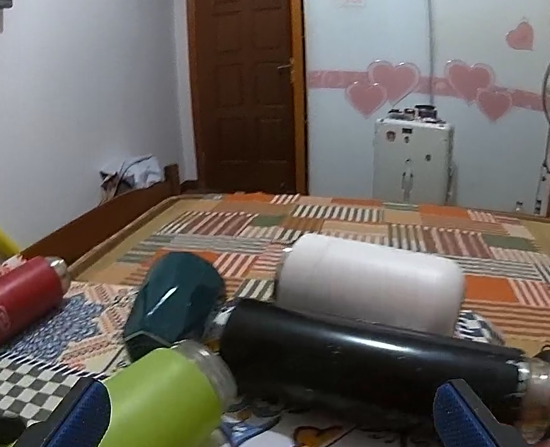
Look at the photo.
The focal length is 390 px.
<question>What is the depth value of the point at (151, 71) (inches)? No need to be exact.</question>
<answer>That's 94 in.</answer>
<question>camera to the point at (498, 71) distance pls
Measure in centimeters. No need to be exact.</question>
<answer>175 cm or so.</answer>
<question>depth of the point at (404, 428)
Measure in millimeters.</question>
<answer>I'd estimate 192 mm.</answer>
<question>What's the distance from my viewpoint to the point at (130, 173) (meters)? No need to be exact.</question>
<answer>It's about 1.88 m away.</answer>
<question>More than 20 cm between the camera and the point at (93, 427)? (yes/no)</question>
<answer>No</answer>
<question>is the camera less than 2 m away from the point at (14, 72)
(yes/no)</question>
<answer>Yes</answer>
